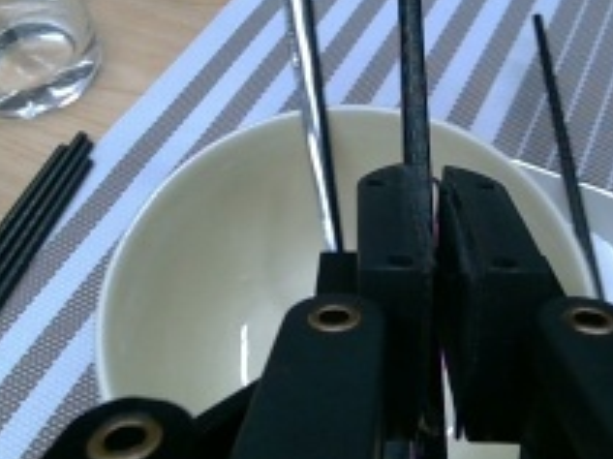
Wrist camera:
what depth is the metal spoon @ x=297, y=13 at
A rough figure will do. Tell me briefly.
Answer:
Looks like 7 inches.
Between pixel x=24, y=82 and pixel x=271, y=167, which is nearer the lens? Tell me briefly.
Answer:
Pixel x=271, y=167 is closest.
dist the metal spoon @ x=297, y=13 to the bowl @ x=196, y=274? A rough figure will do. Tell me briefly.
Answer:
Around 3 inches.
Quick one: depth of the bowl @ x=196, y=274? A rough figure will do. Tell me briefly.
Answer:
It's roughly 8 inches from the lens.
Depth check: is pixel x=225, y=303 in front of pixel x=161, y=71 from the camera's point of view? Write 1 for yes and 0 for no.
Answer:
1
